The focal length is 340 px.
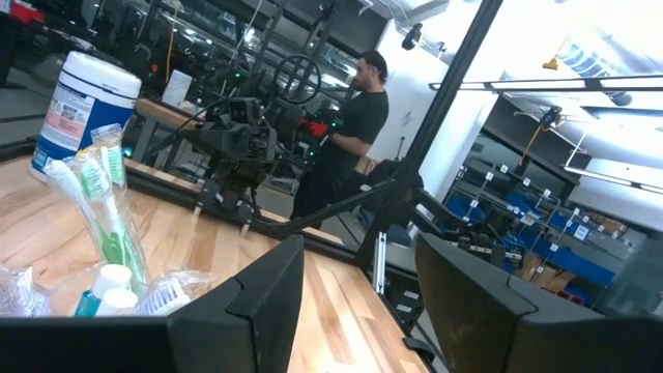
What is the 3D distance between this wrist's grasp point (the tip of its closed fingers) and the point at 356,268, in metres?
0.74

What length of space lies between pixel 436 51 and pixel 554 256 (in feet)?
11.04

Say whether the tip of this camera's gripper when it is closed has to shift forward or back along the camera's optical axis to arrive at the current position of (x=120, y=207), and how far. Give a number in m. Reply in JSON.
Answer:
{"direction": "forward", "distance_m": 0.178}

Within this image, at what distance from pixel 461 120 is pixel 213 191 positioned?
14.749ft

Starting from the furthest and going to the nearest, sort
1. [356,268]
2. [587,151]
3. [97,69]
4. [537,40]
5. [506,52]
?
1. [587,151]
2. [506,52]
3. [537,40]
4. [356,268]
5. [97,69]

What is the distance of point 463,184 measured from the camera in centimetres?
470.4

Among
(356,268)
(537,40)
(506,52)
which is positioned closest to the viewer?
(356,268)

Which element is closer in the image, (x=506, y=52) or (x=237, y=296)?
(x=237, y=296)

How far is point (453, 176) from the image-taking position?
474.0cm

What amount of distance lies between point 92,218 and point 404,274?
2.412ft

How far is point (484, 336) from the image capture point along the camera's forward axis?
0.225ft

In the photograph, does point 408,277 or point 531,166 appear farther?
point 531,166

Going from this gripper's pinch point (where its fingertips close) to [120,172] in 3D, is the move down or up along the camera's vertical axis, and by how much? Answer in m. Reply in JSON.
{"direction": "up", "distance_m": 0.034}

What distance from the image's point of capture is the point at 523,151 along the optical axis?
4.97 metres

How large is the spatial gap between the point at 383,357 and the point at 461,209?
14.580 ft

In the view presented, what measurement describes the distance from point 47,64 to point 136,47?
100.5 centimetres

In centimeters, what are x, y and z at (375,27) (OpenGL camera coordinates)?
(58.7, 227.5, -469.0)

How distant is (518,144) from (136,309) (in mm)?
5584

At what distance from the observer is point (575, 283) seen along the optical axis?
477.7 centimetres

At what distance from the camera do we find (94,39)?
12.191 feet

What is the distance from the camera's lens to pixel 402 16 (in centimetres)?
442.8

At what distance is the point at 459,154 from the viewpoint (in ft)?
15.50

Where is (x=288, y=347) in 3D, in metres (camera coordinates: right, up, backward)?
(-0.011, -0.040, -0.084)

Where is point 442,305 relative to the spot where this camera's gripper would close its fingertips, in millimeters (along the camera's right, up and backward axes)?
(18, -11, 23)

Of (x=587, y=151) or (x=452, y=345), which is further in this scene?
(x=587, y=151)

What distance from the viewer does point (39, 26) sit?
10.681 feet

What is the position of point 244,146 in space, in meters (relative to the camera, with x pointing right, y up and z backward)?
(-0.146, 0.071, -0.553)
